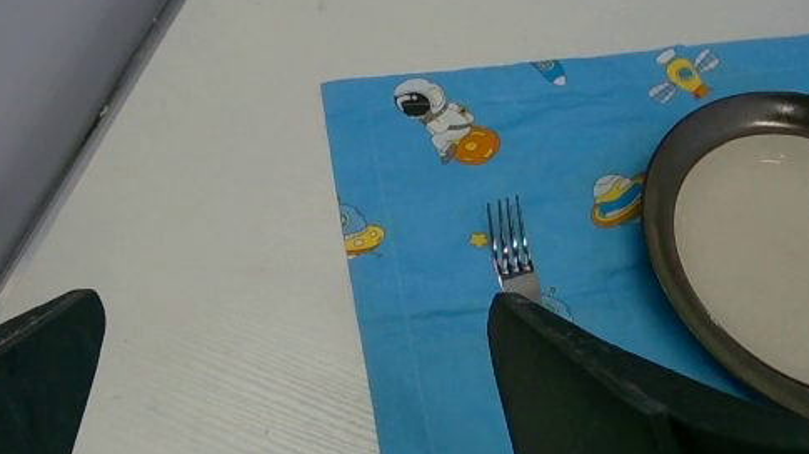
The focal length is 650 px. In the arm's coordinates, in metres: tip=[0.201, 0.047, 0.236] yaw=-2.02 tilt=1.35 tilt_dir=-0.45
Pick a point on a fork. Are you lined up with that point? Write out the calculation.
Fork: pixel (509, 241)
Where the gripper would land, going straight down: (305, 449)
Offset right in the picture ≈ 0.126 m
Offset up in the picture ≈ 0.124 m
Picture right, in the arm's axes = (cos(yaw), sin(yaw)) = (cos(-2.02), sin(-2.02)) = (-0.434, -0.901)
Picture up, in the arm's axes = (-sin(yaw), cos(yaw)) = (0.901, -0.434)
Move = offset right × picture right + offset up × picture up = 0.126 × (-0.434, -0.901) + 0.124 × (0.901, -0.434) = (0.057, -0.167) m
Goal = tip + move = (0.201, 0.047) + (0.057, -0.167) = (0.258, -0.120) m
Length of the move = √(0.057² + (-0.167)²) = 0.176 m
Lined up (within 0.02 m)? 0.176 ≥ 0.02, so no
